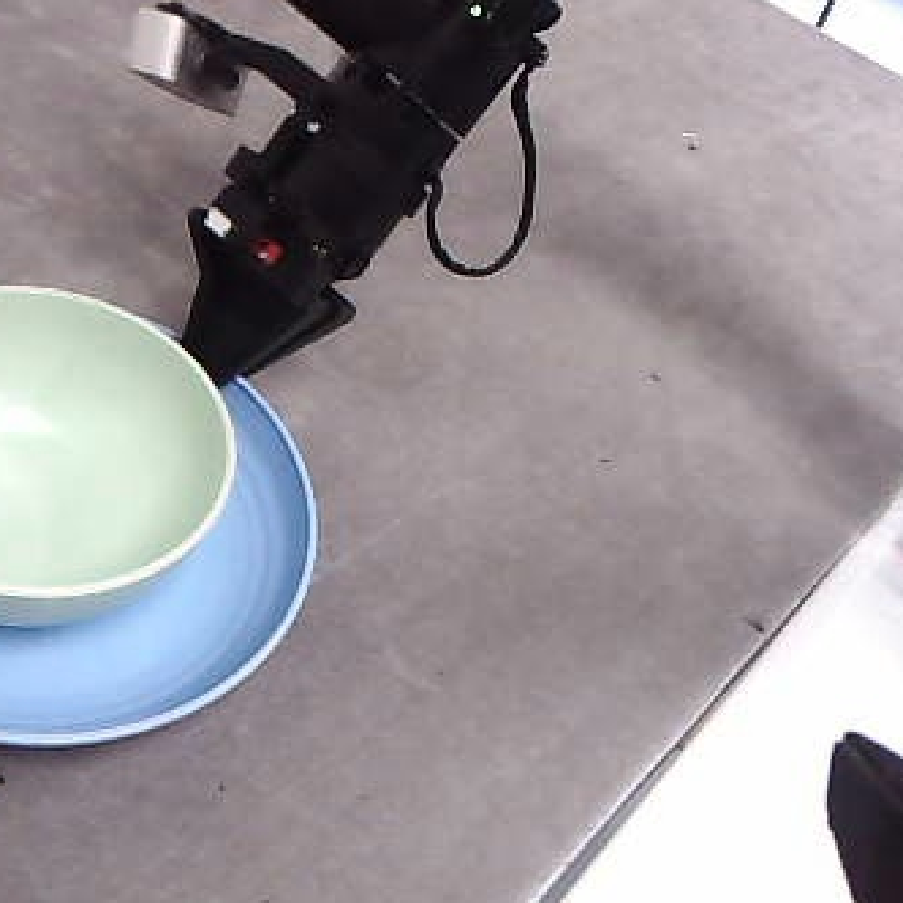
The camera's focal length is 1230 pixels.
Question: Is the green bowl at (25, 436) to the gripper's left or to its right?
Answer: Looks like left.

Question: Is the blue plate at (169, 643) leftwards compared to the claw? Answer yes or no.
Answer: Yes

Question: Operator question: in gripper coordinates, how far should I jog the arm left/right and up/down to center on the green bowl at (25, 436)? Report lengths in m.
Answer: Move 0.142 meters left and 0.088 meters down.

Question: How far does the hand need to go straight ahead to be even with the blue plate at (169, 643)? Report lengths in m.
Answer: The blue plate at (169, 643): 0.301 meters.

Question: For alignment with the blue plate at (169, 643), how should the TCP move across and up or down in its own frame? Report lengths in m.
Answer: Go 0.078 meters left and 0.147 meters down.

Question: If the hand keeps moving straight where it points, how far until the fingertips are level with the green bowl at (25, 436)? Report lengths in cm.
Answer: 36.7 centimeters or so.

